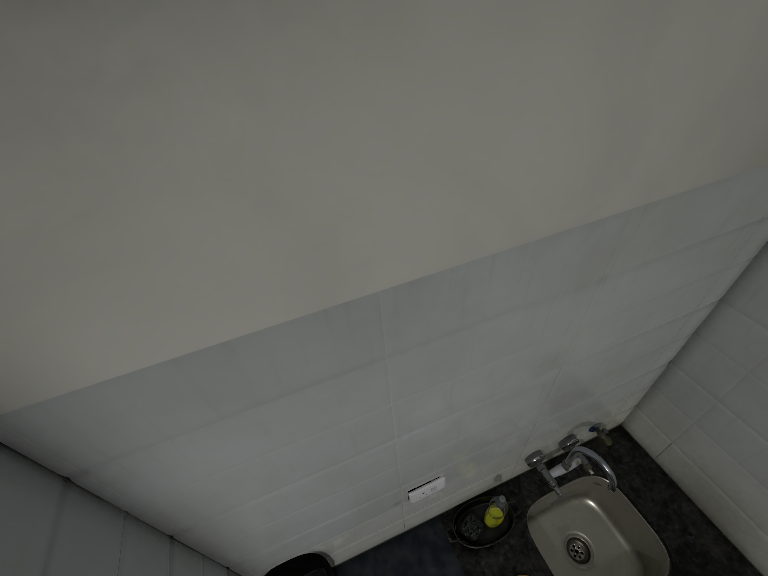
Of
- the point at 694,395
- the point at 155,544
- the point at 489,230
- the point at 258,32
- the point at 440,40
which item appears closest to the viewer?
the point at 258,32

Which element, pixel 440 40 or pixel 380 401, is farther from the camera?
pixel 380 401

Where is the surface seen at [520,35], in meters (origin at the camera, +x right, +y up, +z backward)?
(0.130, 0.240, -0.345)

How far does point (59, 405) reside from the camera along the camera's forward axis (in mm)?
410

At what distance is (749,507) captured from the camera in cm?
112.9

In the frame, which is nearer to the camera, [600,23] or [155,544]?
[600,23]

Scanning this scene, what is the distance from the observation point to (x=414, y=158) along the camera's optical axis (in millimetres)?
384

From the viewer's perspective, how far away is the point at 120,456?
50.3 centimetres

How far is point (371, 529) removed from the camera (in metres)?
1.143

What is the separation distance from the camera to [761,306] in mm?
940

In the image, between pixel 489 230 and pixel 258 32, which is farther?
pixel 489 230

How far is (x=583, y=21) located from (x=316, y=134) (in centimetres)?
29.0

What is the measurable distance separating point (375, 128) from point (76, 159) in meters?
0.244

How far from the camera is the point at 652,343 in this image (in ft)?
3.425

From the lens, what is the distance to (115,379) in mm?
418

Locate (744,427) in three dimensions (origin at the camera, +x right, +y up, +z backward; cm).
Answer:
(106.6, -41.3, -107.1)

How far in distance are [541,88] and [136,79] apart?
37.6 centimetres

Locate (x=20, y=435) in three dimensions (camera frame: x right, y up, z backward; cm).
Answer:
(-41.8, -17.0, -41.7)

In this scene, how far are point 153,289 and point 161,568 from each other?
578 mm

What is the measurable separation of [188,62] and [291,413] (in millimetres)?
491

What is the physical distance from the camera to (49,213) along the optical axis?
0.956ft

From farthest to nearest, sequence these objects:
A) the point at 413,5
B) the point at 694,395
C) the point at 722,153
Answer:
the point at 694,395, the point at 722,153, the point at 413,5

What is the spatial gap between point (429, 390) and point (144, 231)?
557 millimetres
